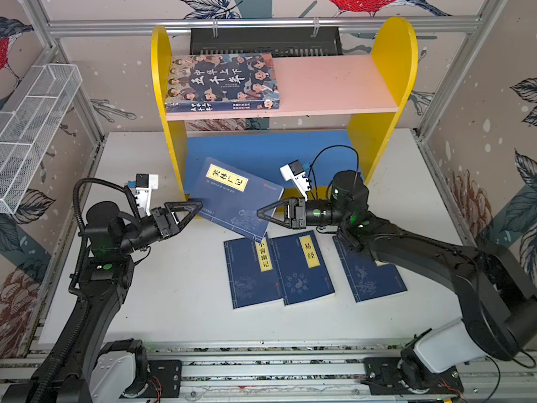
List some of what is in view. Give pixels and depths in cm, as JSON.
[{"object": "large illustrated colourful book", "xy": [206, 82], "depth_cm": 73.0}, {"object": "aluminium base rail", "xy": [246, 374], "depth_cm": 76.1}, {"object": "black vent panel", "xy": [313, 43], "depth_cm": 95.3}]
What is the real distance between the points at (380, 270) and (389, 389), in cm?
26.5
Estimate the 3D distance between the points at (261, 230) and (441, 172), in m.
0.78
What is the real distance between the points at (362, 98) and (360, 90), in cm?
3.2
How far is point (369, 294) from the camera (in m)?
0.85
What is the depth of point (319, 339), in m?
0.81
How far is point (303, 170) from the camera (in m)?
0.74
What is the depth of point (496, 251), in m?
0.48
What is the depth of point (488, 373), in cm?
76.1
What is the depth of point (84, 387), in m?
0.41
